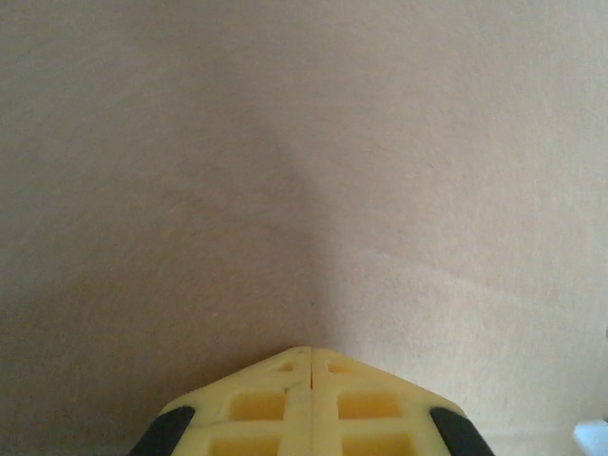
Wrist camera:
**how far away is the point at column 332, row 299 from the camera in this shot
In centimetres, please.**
About 10.1 centimeters.

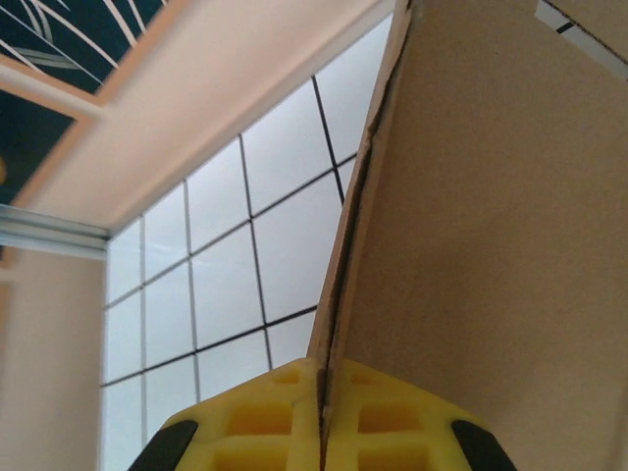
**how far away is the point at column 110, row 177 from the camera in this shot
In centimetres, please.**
About 49.2 centimeters.

